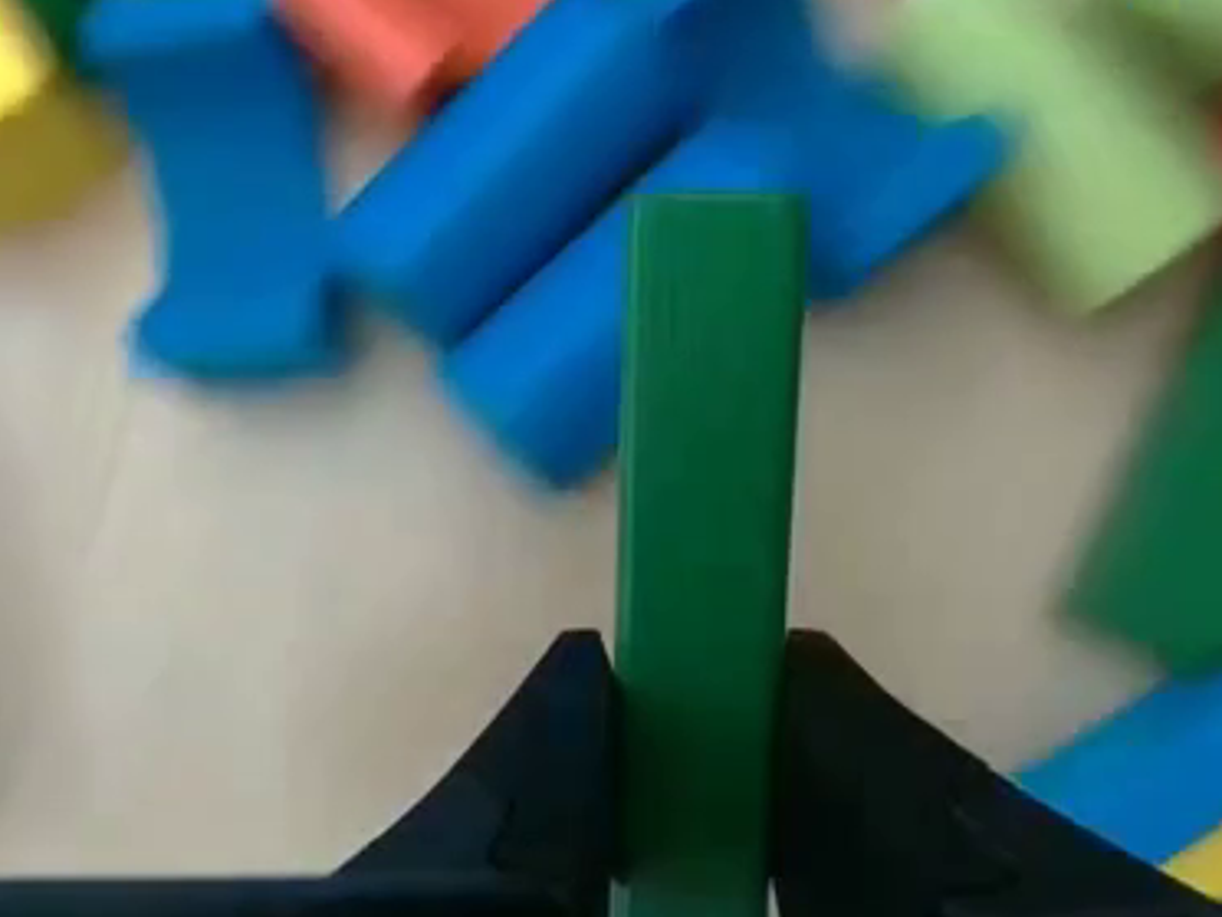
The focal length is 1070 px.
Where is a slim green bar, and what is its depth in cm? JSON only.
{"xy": [714, 346], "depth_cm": 8.6}
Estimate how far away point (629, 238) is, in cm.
8.6
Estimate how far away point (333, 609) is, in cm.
18.6
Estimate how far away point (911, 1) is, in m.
0.17
